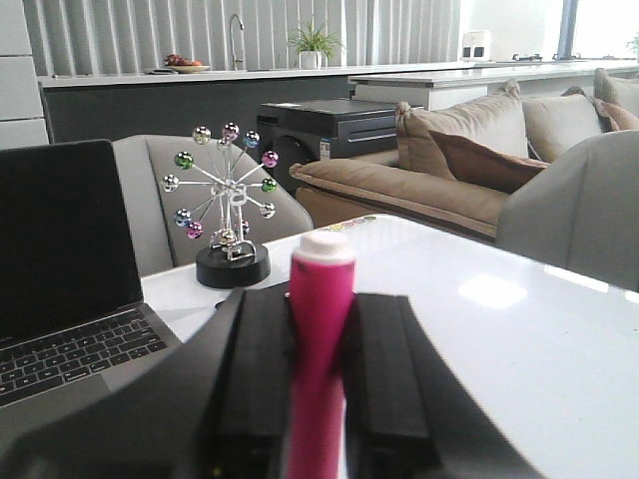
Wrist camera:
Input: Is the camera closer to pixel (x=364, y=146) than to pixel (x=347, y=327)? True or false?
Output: False
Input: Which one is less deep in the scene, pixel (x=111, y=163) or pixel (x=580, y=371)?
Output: That would be pixel (x=580, y=371).
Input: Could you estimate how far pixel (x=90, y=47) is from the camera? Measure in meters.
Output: Roughly 3.357 m.
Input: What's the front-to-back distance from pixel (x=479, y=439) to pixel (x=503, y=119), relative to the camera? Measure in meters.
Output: 2.045 m farther.
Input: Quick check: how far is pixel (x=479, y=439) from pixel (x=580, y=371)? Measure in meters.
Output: Straight line: 0.490 m.
